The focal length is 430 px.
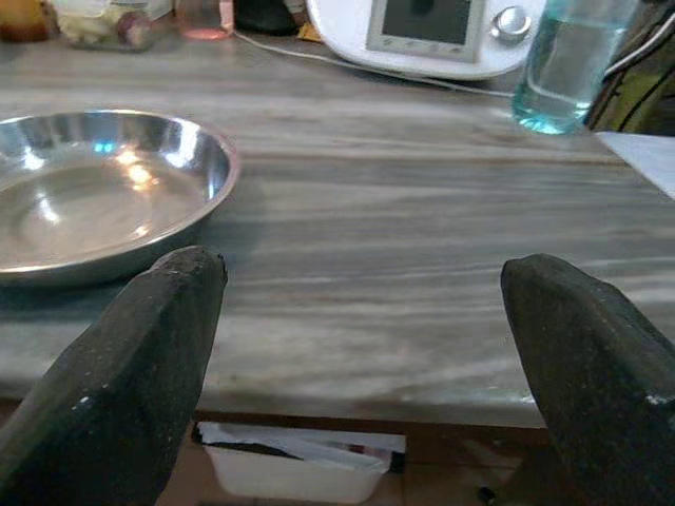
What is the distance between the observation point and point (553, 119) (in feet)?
1.311

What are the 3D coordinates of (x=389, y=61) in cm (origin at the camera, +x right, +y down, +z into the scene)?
(6.0, -20.2, 46.6)

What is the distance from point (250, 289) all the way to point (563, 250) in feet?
0.611

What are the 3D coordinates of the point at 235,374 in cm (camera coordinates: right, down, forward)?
(-3.9, 5.1, 16.7)

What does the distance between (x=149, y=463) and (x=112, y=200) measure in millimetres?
216

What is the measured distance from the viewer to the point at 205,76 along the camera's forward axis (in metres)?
0.449

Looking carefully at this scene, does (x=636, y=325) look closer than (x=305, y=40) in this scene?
Yes

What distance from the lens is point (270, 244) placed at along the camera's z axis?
233 mm

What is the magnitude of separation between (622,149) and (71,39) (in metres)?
0.603

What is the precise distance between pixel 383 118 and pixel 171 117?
19.7 cm

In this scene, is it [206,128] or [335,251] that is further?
[206,128]

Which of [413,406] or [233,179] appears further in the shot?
[233,179]

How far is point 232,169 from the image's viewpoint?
0.232 meters

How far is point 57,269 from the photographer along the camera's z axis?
0.163 m

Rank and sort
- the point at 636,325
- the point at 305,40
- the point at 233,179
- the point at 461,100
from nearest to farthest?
the point at 636,325, the point at 233,179, the point at 461,100, the point at 305,40

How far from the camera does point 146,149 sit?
0.272 m

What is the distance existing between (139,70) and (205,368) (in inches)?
17.93

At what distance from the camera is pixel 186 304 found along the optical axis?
0.077 m

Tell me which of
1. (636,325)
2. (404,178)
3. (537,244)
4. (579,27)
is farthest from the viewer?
(579,27)

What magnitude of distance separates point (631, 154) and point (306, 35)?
448 mm

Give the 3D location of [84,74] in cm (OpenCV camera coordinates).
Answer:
(-25.0, -17.2, 42.5)

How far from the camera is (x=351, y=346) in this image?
7.17 inches

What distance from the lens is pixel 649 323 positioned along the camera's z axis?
0.219 ft
